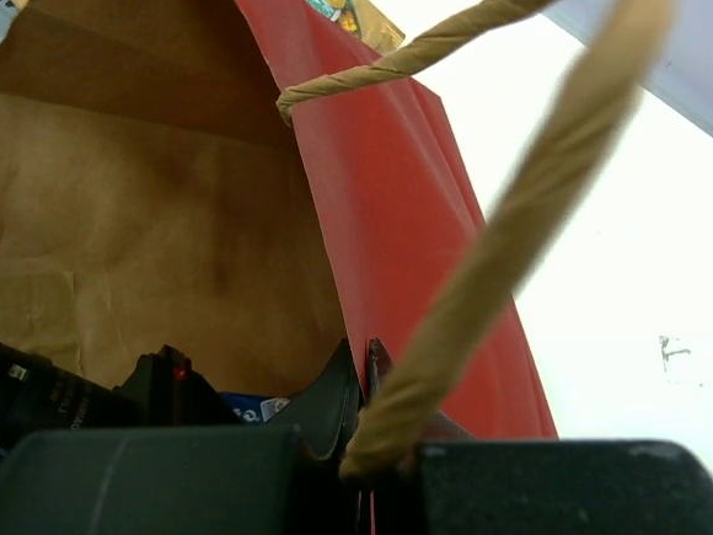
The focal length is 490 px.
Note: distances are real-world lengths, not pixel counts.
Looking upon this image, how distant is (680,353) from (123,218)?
1.616 ft

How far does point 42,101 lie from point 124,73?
44mm

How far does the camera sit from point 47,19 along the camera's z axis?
0.183 metres

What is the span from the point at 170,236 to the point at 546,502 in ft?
0.879

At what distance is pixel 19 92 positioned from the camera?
0.704ft

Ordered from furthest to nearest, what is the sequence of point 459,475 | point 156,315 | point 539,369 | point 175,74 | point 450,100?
point 450,100 → point 539,369 → point 156,315 → point 175,74 → point 459,475

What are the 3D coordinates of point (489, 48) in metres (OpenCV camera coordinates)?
(0.138, -0.226, 0.500)

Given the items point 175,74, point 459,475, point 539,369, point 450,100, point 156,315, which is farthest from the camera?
point 450,100

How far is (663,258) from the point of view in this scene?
18.85 inches

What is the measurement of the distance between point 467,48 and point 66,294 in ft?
1.422

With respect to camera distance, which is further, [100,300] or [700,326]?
[700,326]

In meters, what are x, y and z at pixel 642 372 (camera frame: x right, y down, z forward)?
(0.269, 0.098, 0.442)

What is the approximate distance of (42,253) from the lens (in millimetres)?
224

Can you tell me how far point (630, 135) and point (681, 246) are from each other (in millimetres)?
129

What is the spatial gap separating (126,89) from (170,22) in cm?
4.8

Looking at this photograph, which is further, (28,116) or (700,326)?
(700,326)

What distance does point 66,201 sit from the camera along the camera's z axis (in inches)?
9.16

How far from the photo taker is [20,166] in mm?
219

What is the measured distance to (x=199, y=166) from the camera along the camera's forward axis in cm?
27.6

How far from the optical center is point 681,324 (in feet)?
1.523

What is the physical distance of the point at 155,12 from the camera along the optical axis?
18.8 centimetres

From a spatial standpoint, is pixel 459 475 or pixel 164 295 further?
pixel 164 295

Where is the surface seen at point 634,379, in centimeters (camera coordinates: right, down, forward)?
(26.0, 10.4, 43.9)
